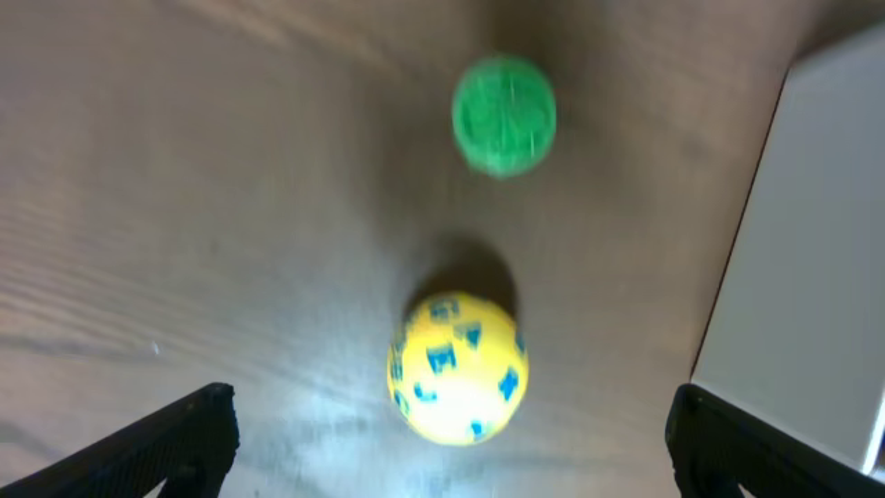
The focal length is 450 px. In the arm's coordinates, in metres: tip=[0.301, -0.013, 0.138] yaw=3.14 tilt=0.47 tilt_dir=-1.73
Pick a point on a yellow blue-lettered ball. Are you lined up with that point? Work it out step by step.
Yellow blue-lettered ball: pixel (457, 357)
Where the gripper would land: (425, 330)
Offset right in the picture ≈ 0.012 m
Offset up in the picture ≈ -0.010 m
Picture right, in the arm's axes = (cos(yaw), sin(yaw)) = (cos(3.14), sin(3.14)) = (-1.000, 0.002)
Picture up, in the arm's axes = (-sin(yaw), cos(yaw)) = (-0.002, -1.000)
Move = offset right · picture right + offset up · picture up = 0.012 · (-1.000, 0.002) + (-0.010) · (-0.002, -1.000) = (-0.012, 0.010) m
Target = tip + move = (0.301, -0.013) + (-0.012, 0.010) = (0.289, -0.003) m
Length of the move = √((-0.012)² + 0.010²) = 0.016 m
Lined up (within 0.02 m)? 0.016 < 0.02, so yes
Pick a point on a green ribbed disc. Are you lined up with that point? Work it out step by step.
Green ribbed disc: pixel (505, 103)
Where the gripper would land: (425, 330)
Offset right in the picture ≈ 0.038 m
Offset up in the picture ≈ 0.106 m
Picture right, in the arm's axes = (cos(yaw), sin(yaw)) = (cos(3.14), sin(3.14)) = (-1.000, 0.002)
Picture up, in the arm's axes = (-sin(yaw), cos(yaw)) = (-0.002, -1.000)
Move = offset right · picture right + offset up · picture up = 0.038 · (-1.000, 0.002) + 0.106 · (-0.002, -1.000) = (-0.038, -0.106) m
Target = tip + move = (0.301, -0.013) + (-0.038, -0.106) = (0.263, -0.119) m
Length of the move = √((-0.038)² + (-0.106)²) = 0.113 m
Lined up (within 0.02 m)? 0.113 ≥ 0.02, so no
